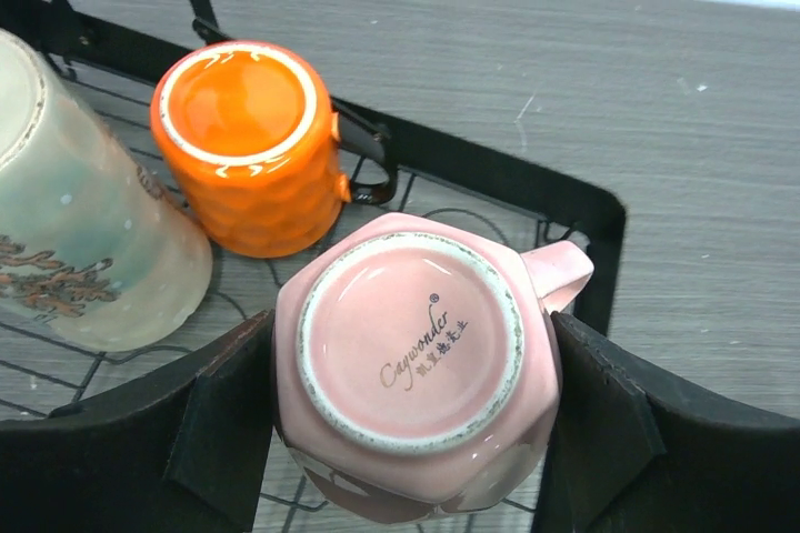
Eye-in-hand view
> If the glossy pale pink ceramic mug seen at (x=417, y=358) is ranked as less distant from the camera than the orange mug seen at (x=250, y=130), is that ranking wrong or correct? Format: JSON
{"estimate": "correct"}
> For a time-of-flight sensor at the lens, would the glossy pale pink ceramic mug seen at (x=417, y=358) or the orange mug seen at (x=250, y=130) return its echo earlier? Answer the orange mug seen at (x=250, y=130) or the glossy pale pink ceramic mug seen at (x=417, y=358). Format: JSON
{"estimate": "the glossy pale pink ceramic mug"}
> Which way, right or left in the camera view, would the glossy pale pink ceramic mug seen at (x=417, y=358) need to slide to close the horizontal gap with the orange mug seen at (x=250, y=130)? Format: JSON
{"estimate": "left"}
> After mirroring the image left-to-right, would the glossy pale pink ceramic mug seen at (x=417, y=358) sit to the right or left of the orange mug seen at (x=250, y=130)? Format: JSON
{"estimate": "left"}
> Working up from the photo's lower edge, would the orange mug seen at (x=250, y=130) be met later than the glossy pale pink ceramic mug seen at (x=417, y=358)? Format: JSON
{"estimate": "yes"}
